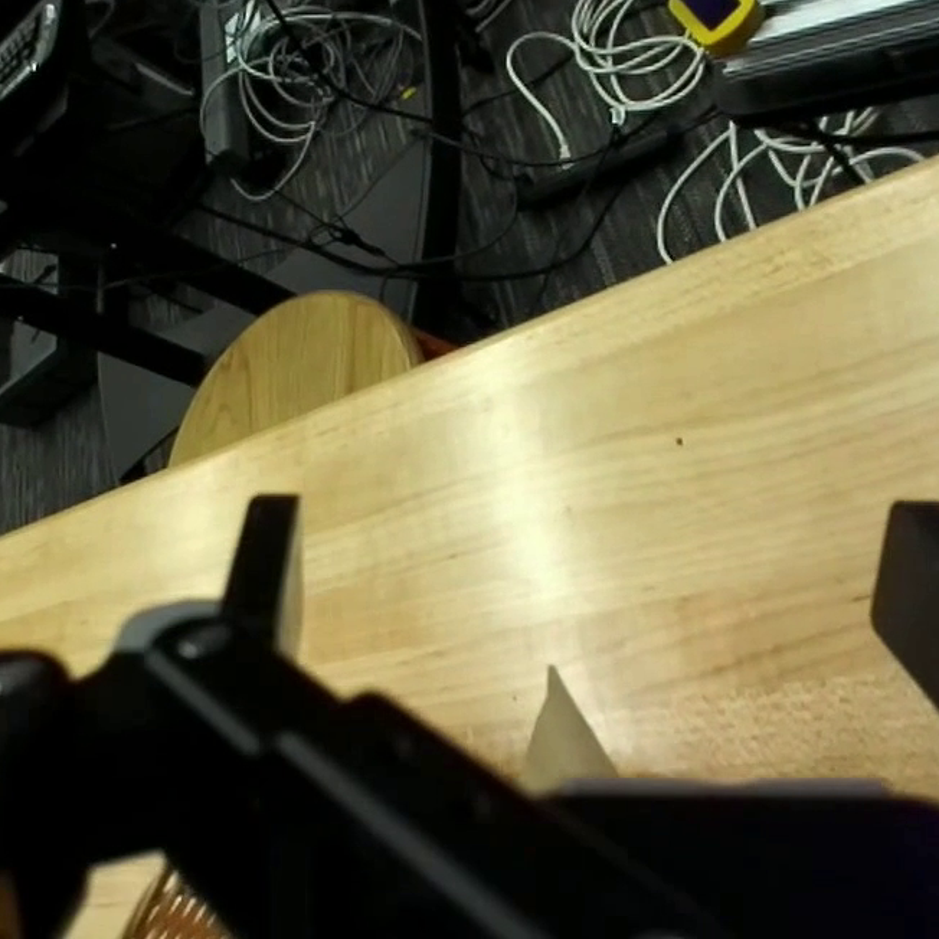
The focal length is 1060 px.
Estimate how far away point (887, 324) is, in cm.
27.5
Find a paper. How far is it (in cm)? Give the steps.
Position in the image: (566, 746)
Opposite edges: (524, 756), (585, 720)
Apparent span = √((585 − 524)² + (756 − 720)²) = 71 px
Physical span ≈ 1.5 cm
Distance from the camera = focal length × physical span ÷ apparent span = 1060 × 1.5 ÷ 71 = 22.4 cm
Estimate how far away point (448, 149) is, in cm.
162.4
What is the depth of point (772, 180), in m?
1.371
